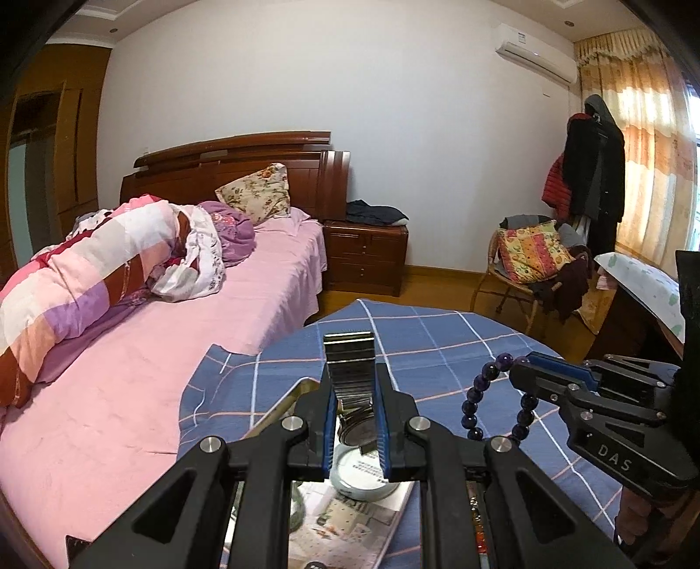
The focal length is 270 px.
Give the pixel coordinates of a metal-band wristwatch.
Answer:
(352,381)

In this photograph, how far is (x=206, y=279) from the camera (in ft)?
2.62

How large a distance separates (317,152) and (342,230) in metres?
0.59

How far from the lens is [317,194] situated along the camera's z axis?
1.66m

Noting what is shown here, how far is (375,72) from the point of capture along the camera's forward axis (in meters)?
1.42

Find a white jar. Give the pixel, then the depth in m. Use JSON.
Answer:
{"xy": [368, 475], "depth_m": 0.228}

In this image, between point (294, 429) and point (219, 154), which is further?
point (219, 154)

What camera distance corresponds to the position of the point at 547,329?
5.153 ft

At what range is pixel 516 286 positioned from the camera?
120.2cm

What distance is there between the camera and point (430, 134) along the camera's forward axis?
1637 mm

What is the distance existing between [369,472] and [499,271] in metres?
1.38

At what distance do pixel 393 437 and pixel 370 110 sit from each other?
6.746ft

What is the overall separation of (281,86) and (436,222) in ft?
5.26

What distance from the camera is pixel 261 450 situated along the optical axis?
0.07 m

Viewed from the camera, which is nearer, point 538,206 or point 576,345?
point 576,345

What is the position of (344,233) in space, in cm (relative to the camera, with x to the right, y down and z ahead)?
(-5.1, -42.7, 164.2)

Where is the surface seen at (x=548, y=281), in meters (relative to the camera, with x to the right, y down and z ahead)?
(1.011, -0.107, 1.124)

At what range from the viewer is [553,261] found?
3.723 ft

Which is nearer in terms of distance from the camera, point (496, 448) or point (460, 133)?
point (496, 448)
